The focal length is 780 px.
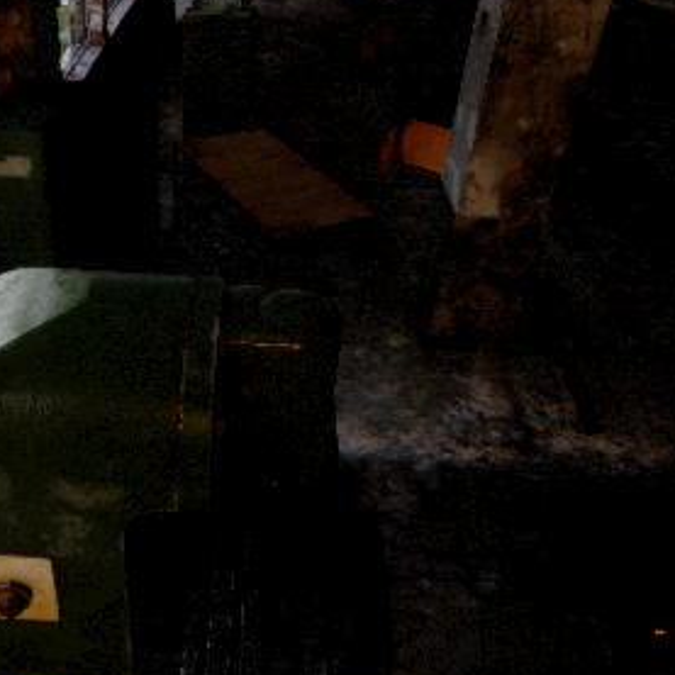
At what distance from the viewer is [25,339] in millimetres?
1966

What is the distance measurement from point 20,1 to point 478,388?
3567 mm

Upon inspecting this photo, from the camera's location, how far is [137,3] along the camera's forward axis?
860 cm

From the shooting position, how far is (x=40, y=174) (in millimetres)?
3732

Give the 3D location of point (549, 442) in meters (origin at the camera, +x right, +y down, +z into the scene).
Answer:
(1.25, 0.62, 4.88)

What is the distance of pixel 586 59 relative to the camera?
4.33m

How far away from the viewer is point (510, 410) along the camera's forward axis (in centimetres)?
508

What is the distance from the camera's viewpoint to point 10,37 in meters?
4.03

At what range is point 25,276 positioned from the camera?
225 cm

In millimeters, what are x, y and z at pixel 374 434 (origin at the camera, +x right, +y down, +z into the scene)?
(197, 573, 4735)

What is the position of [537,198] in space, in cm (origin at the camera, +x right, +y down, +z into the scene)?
(118, -85, 482)

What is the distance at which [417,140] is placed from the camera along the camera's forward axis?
783 centimetres

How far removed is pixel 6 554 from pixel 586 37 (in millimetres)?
3788

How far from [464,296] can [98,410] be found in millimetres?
3580

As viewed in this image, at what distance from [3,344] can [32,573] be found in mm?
761

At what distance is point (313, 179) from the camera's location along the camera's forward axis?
5.62m
